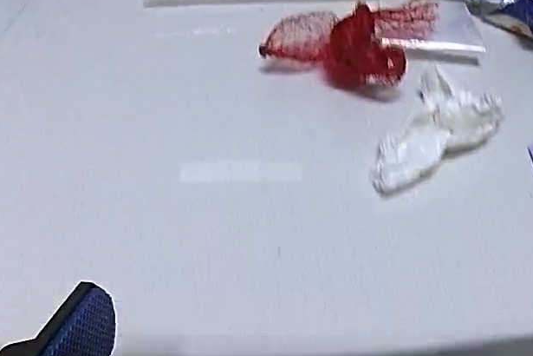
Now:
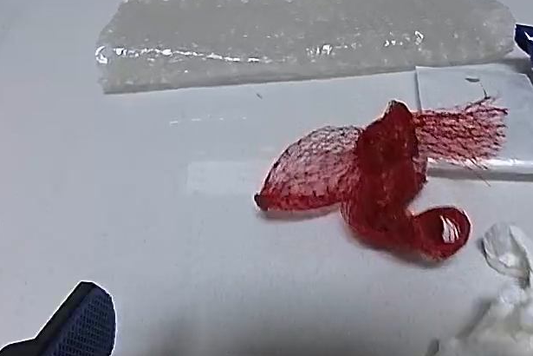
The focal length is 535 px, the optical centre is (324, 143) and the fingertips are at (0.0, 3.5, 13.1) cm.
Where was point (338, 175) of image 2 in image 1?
[317, 42]
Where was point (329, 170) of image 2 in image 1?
[311, 38]
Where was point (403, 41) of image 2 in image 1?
out of view
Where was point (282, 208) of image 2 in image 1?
[277, 57]
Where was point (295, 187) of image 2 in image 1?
[286, 44]
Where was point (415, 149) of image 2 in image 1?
[373, 30]
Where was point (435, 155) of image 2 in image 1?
[387, 37]
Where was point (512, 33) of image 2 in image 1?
out of view
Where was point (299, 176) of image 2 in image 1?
[290, 37]
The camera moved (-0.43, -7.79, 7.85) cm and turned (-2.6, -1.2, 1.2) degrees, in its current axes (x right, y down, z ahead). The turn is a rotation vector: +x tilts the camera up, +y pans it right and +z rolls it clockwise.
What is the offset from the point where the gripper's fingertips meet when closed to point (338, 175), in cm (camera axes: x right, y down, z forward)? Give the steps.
Match in image 1: (317, 42)
Lens distortion: small
With the camera's turn undone = (317, 42) rotated by (2.6, 1.2, -1.2) degrees = (326, 17)
Parallax in y = 17 - 175 = -158 px
Pixels from centre = 17 - 143 = -126 px
Depth = (focal length * move down - pixels from centre * move ahead) / parallax = (535 * (-7.79) - (-126) * 7.85) / (-158) = (-4167.65 - (-989.1)) / (-158) = -3178.55 / (-158) = 20.1 cm
Right of the camera = (x - centre x) * depth / focal length = (338 - 324) * 20.1 / 535 = 0.5 cm
Down from the camera = (y - centre y) * depth / focal length = (175 - 143) * 20.1 / 535 = 1.2 cm
From the fingertips = (right, down, depth) - fingertips = (0.5, 1.2, 20.1) - (0.0, 3.5, 13.1) = (0.5, -2.3, 7.0) cm
Between the fingers? no
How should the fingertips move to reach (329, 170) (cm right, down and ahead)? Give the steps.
Match in image 1: (311, 38)
Lens distortion: small
With the camera's turn undone = (311, 38) rotated by (2.6, 1.2, -1.2) degrees = (320, 13)
Parallax in y = 13 - 170 = -157 px
Pixels from centre = 13 - 143 = -130 px
Depth = (focal length * move down - pixels from centre * move ahead) / parallax = (535 * (-7.79) - (-130) * 7.85) / (-157) = (-4167.65 - (-1020.5)) / (-157) = -3147.15 / (-157) = 20.0 cm
Right of the camera = (x - centre x) * depth / focal length = (329 - 324) * 20.0 / 535 = 0.2 cm
Down from the camera = (y - centre y) * depth / focal length = (170 - 143) * 20.0 / 535 = 1.0 cm
From the fingertips = (right, down, depth) - fingertips = (0.2, 1.0, 20.0) - (0.0, 3.5, 13.1) = (0.2, -2.5, 6.9) cm
Between the fingers? no
